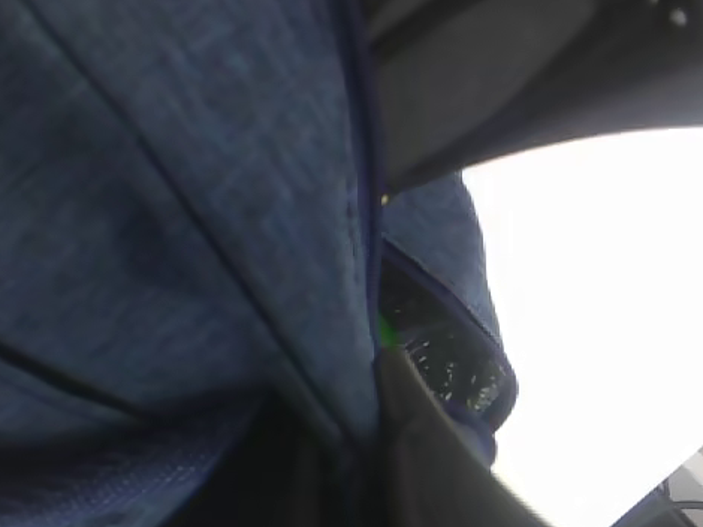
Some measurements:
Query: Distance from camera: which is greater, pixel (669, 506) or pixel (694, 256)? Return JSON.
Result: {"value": "pixel (669, 506)"}
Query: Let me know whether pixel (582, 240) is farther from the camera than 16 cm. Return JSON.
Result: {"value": true}
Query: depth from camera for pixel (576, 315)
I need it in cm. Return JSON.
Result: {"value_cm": 33.6}
